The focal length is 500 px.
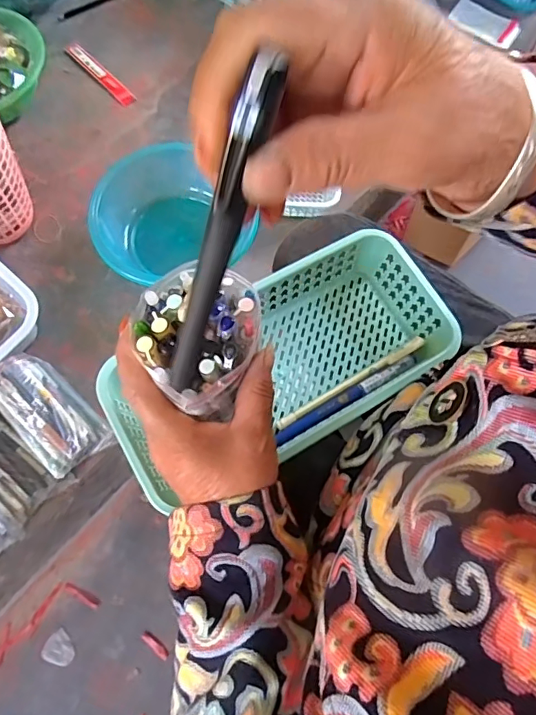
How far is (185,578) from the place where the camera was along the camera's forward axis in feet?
0.932

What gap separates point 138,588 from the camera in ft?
2.511

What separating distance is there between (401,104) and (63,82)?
0.910 meters

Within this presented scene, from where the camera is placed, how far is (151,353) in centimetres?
26.4

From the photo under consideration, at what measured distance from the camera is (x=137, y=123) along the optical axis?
32.67 inches

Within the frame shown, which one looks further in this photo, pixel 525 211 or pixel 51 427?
pixel 51 427

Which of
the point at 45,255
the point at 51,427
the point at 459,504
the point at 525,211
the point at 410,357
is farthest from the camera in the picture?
the point at 45,255

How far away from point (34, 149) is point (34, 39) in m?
0.189

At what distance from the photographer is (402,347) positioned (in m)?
0.430

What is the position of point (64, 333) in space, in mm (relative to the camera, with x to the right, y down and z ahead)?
(-287, -34, 701)

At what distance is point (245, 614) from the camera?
26.7cm

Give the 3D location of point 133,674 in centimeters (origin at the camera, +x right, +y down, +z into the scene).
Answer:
(-19.5, 45.8, 72.0)

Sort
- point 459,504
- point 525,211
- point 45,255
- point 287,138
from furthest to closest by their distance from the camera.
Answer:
1. point 45,255
2. point 525,211
3. point 459,504
4. point 287,138

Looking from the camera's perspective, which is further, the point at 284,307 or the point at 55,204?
the point at 55,204

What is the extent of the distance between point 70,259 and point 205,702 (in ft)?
2.109

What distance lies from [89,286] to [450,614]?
26.66 inches

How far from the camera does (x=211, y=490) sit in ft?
0.913

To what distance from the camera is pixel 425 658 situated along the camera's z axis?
16.9 cm

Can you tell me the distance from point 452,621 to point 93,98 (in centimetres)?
94.7

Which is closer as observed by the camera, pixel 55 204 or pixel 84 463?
pixel 84 463

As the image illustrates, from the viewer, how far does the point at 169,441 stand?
273 millimetres

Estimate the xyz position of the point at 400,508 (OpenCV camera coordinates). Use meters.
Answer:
(0.056, 0.064, 0.210)

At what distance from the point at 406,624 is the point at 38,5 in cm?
114.5
